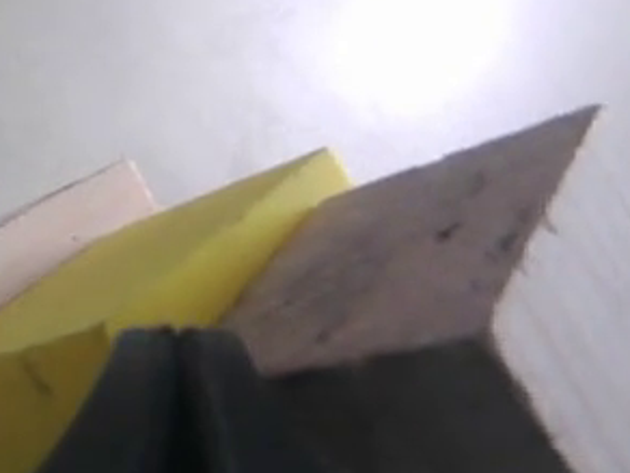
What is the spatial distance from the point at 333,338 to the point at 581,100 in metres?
0.483

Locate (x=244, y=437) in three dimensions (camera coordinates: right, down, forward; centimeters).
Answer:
(-0.6, 1.7, 9.3)

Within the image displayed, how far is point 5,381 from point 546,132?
0.081 meters

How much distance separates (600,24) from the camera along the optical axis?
2.041 feet

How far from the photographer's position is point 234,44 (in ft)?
1.238

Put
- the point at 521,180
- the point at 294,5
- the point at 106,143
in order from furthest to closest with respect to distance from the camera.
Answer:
the point at 294,5 → the point at 106,143 → the point at 521,180

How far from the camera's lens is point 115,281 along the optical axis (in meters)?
0.155

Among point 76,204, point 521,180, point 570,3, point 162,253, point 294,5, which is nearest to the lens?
point 521,180

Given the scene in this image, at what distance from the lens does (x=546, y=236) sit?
0.117 metres

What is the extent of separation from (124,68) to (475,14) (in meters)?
0.237

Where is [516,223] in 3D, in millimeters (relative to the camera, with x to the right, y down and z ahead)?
(22, -2, 121)

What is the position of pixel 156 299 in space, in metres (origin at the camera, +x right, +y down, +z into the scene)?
(-0.021, 0.008, 0.140)

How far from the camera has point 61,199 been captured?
20.5 centimetres

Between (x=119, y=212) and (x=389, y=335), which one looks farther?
(x=119, y=212)

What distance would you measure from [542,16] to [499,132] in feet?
0.331

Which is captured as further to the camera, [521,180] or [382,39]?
[382,39]

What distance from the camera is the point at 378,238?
0.464 feet

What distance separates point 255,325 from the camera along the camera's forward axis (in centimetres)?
13.8

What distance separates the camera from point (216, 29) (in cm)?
37.3

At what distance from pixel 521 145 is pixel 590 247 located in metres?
0.024

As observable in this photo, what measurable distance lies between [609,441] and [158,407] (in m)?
0.046

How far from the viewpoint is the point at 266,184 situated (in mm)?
171

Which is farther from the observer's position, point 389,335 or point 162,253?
point 162,253
